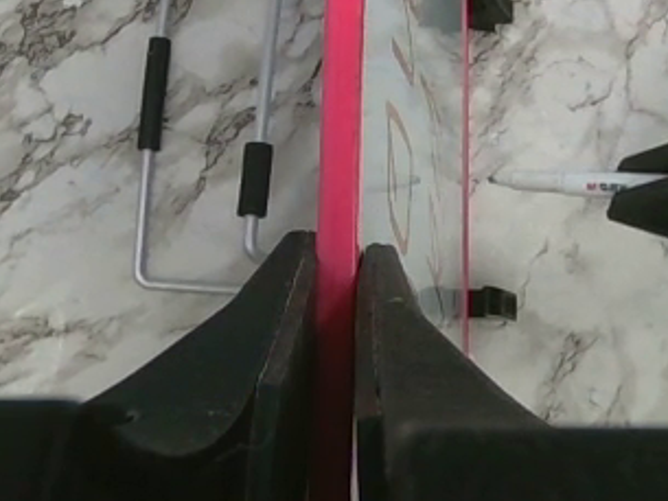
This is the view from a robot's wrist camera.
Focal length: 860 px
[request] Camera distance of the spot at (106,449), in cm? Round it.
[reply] ~4 centimeters
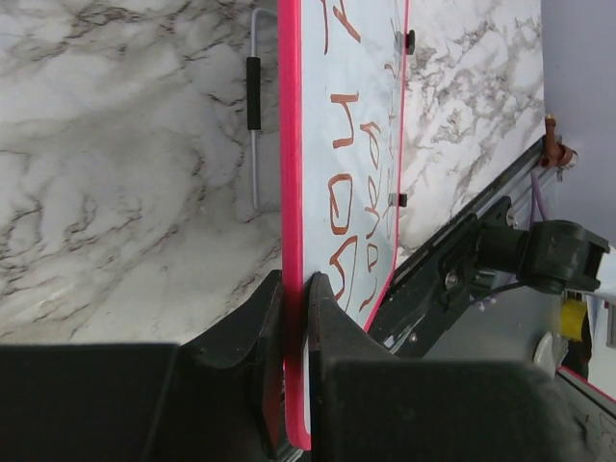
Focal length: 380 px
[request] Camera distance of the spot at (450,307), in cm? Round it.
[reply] ~53 centimeters
